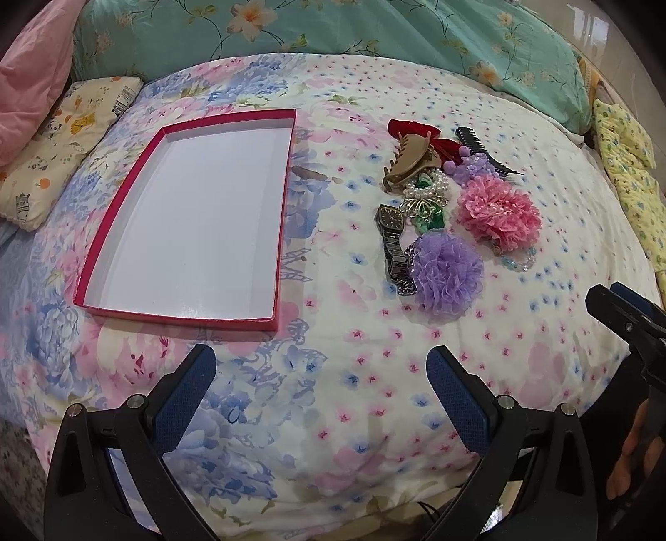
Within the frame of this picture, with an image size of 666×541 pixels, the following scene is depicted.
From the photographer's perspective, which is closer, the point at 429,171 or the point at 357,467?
the point at 357,467

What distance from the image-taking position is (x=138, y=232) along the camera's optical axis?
0.757 ft

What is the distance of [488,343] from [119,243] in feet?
1.254

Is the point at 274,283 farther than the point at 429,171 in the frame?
No

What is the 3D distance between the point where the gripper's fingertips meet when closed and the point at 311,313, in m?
0.069

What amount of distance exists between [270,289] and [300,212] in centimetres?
8.8

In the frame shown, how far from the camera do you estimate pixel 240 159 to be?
28.2 cm

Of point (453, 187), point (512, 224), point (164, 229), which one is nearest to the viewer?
point (512, 224)

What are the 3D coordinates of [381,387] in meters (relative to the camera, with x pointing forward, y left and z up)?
(0.178, -0.046, -0.087)

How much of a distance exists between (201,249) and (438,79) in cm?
60.1

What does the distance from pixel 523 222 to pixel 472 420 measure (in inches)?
8.84

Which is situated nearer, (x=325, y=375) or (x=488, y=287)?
(x=325, y=375)

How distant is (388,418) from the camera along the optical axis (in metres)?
0.162

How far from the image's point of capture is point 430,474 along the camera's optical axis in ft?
0.449

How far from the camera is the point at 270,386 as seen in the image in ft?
0.566

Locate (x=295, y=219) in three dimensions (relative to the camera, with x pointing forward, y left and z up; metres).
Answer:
(0.243, 0.024, 0.052)

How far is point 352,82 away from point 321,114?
0.158m

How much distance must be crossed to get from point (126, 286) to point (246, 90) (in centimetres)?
39.9

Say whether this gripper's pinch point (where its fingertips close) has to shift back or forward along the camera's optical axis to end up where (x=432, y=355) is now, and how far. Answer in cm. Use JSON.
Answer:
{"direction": "back", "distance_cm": 2.8}

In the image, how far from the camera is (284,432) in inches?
6.28

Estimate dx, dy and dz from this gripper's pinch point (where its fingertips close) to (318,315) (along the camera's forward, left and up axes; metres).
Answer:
(0.067, 0.002, 0.002)

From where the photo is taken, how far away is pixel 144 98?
0.390m

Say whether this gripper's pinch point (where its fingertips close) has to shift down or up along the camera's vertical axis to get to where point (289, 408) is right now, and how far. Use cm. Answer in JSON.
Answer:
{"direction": "down", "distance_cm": 6.4}

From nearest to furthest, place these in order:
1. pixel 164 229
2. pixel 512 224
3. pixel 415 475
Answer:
pixel 415 475 → pixel 512 224 → pixel 164 229

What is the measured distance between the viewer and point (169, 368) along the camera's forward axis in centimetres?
16.7

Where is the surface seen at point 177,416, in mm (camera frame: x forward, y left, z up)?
(69, 50, -50)

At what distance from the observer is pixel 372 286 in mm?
217
